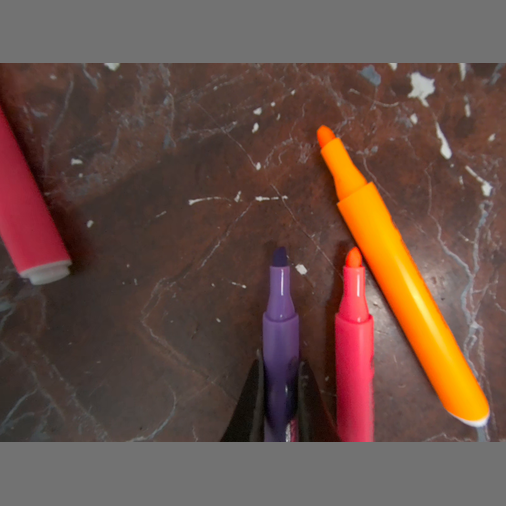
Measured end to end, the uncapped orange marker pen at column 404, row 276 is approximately 0.123 m.
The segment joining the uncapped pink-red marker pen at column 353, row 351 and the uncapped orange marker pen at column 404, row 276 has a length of 0.033 m.
